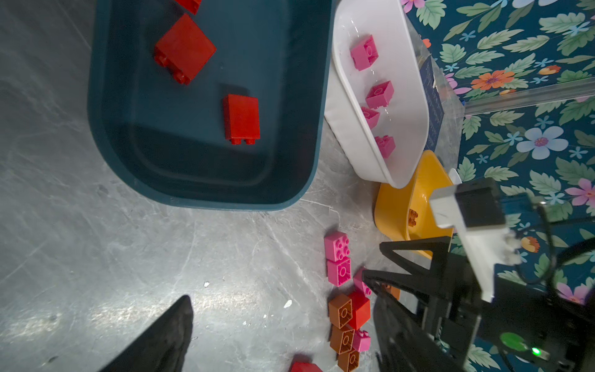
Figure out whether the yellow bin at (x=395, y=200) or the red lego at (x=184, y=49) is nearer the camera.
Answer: red lego
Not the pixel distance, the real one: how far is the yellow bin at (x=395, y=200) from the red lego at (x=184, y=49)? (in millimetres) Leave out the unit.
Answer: 343
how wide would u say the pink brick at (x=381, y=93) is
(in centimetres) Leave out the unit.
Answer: 4.7
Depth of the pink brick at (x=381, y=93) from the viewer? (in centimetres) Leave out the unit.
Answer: 32.9
